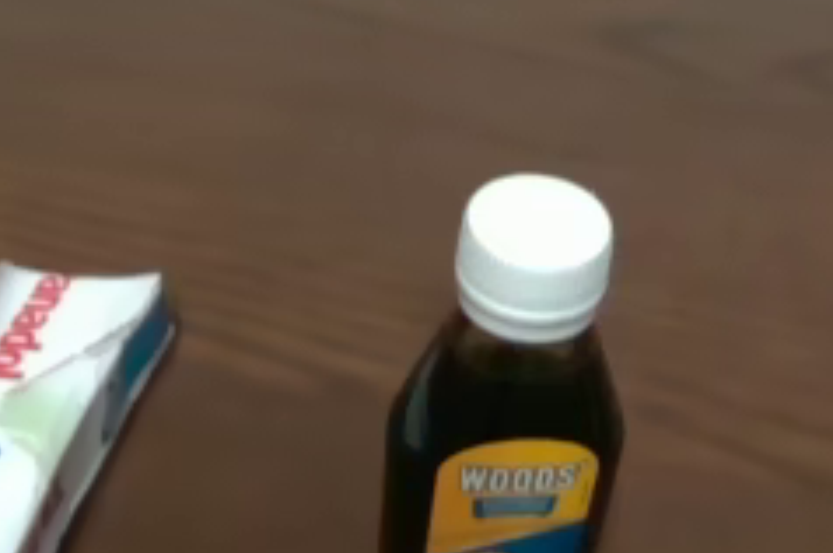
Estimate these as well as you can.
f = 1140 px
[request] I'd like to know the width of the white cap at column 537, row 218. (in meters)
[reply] Approximately 0.029 meters.
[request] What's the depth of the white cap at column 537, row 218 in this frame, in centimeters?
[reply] Approximately 22.1 centimeters.
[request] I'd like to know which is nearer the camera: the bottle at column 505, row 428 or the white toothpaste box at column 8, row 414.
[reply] The bottle.
